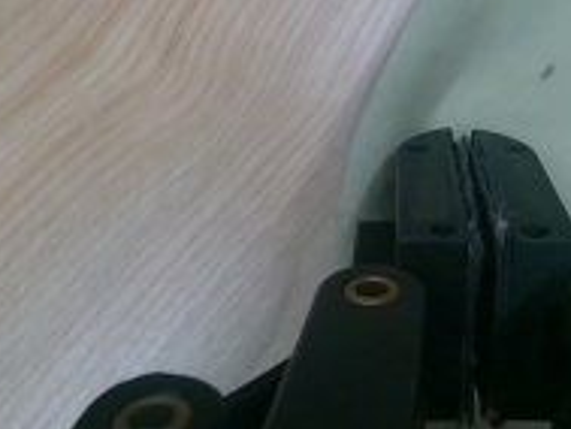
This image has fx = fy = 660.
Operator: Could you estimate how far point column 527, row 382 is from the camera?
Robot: 0.08 metres.
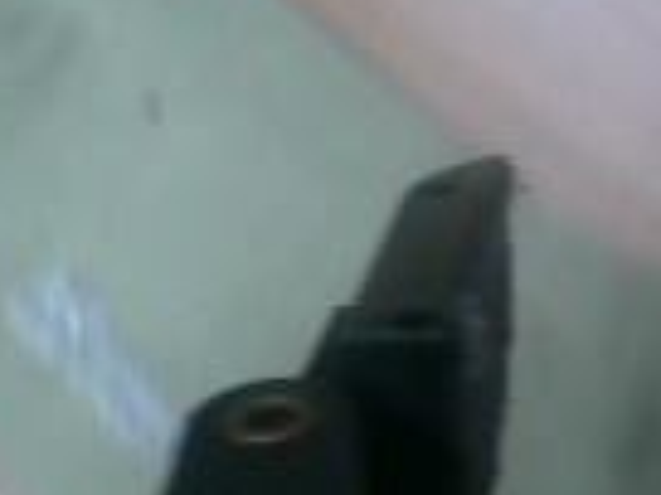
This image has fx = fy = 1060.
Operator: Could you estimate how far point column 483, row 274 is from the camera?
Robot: 0.09 metres.
